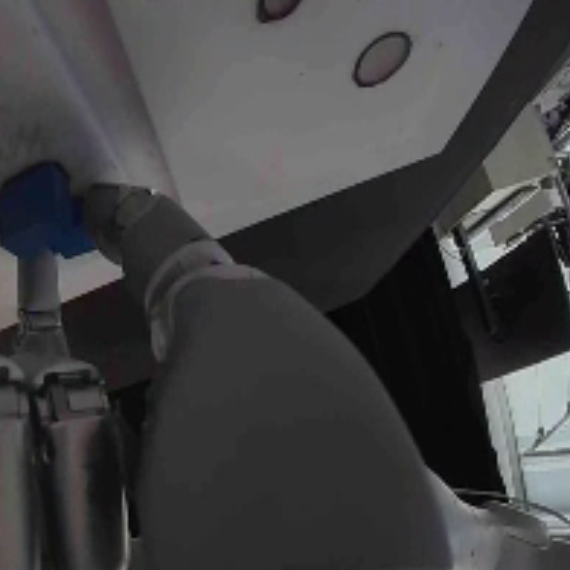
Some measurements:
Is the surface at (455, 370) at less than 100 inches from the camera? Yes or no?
yes
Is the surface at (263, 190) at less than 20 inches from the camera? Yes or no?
yes
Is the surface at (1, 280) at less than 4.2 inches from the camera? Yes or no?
no
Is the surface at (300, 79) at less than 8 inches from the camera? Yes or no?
yes
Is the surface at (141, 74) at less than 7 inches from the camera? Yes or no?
yes
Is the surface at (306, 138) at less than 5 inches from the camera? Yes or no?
no
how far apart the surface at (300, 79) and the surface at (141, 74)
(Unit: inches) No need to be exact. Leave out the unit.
2
